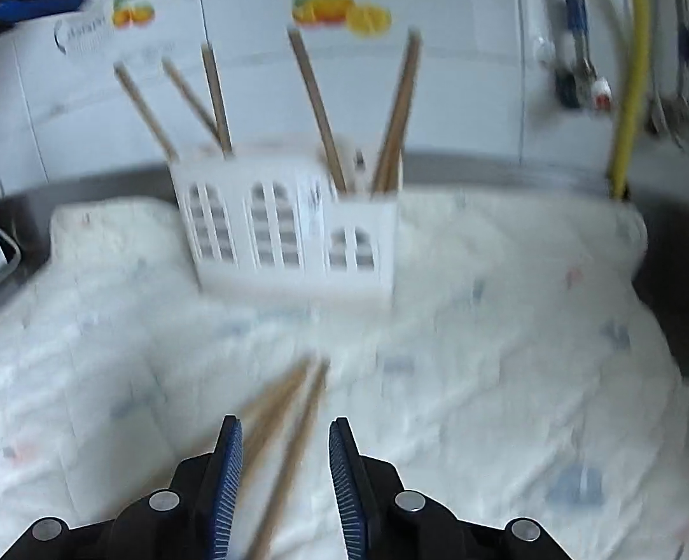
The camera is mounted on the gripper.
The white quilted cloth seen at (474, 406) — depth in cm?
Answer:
25.2 cm
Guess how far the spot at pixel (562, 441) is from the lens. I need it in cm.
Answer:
21.9 cm
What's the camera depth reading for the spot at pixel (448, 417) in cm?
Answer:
24.5 cm
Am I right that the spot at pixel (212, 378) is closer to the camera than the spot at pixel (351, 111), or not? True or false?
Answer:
true
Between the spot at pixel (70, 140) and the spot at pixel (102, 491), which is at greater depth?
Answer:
the spot at pixel (70, 140)
